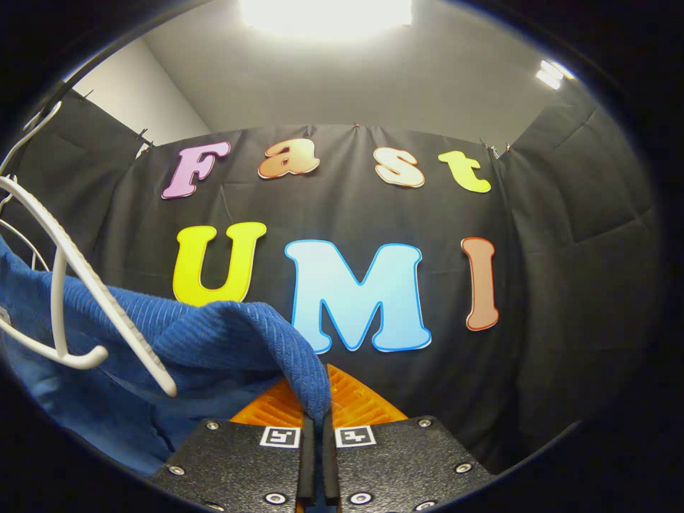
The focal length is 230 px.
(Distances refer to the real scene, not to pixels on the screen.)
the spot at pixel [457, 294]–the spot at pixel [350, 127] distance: 32.9 in
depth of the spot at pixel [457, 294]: 20.9 in
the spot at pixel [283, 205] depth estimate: 26.0 in
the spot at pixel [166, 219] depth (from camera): 24.7 in
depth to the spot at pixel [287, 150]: 31.0 in
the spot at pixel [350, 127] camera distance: 33.2 in
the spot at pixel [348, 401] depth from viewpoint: 3.5 in
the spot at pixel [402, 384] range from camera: 18.1 in
